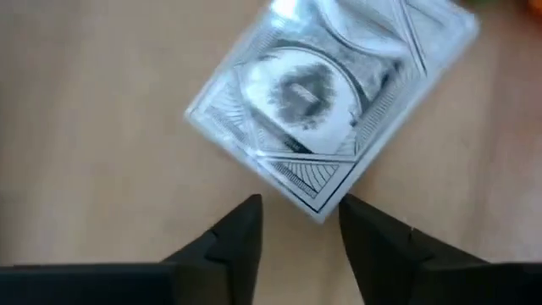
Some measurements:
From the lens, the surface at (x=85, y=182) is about 13 cm away.
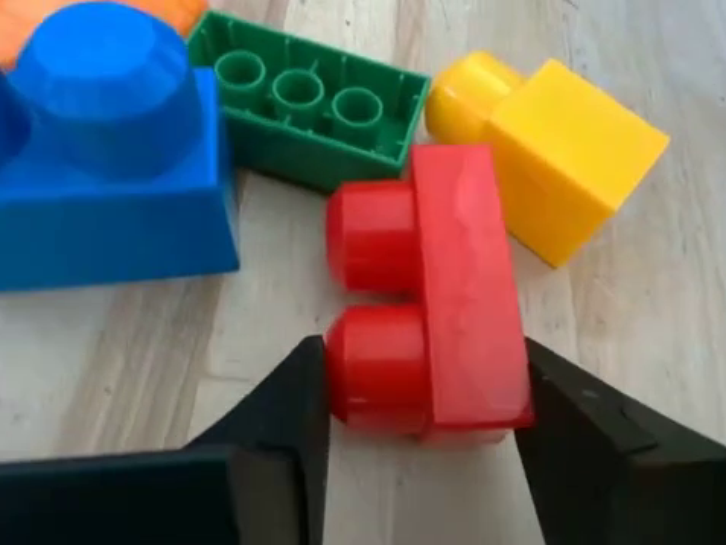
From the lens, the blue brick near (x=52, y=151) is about 9 cm away.
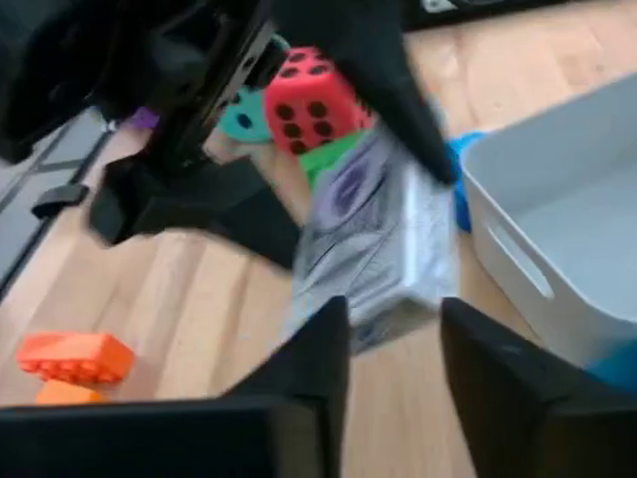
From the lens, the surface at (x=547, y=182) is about 28 cm away.
